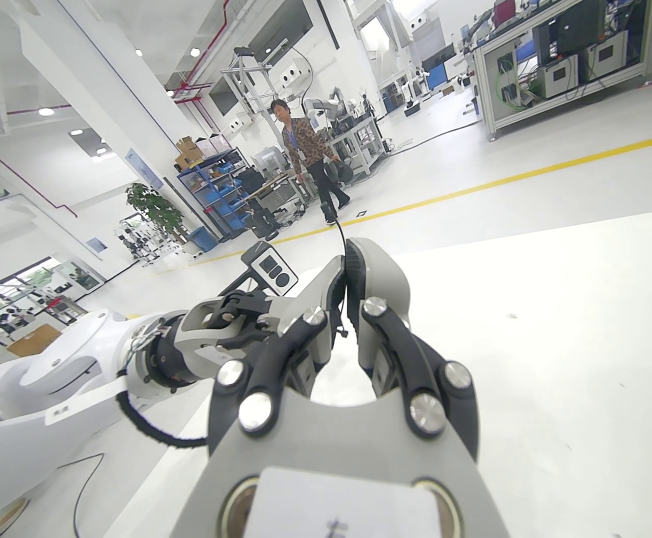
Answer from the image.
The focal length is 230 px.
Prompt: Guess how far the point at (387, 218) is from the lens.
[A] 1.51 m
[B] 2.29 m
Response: [B] 2.29 m

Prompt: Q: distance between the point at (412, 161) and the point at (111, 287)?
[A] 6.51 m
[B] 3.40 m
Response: [A] 6.51 m

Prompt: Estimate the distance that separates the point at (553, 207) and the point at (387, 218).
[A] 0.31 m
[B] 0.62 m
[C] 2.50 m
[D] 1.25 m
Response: [D] 1.25 m

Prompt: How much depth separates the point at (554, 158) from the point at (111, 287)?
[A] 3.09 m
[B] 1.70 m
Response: [A] 3.09 m

